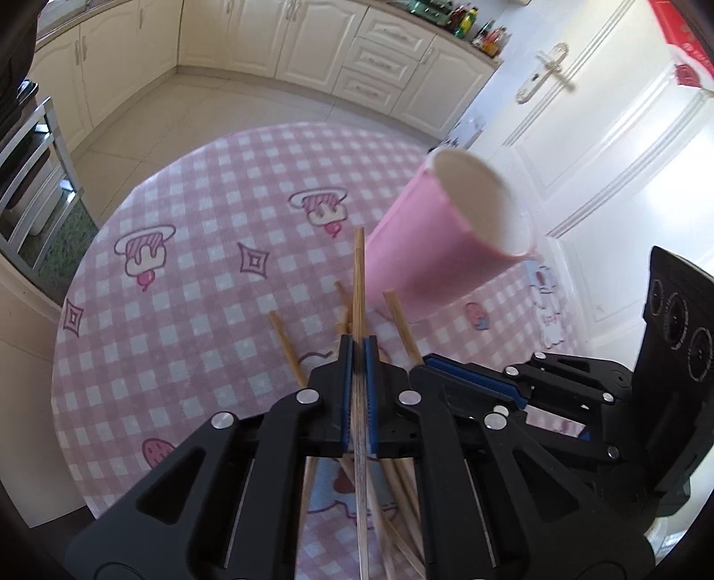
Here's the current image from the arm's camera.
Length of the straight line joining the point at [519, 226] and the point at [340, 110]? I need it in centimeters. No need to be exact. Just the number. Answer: 172
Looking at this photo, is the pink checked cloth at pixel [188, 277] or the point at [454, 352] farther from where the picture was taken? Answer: point at [454, 352]
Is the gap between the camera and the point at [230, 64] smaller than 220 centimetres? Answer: yes
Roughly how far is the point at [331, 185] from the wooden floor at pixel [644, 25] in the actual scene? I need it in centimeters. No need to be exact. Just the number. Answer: not in view
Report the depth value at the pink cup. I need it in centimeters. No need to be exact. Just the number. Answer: 13
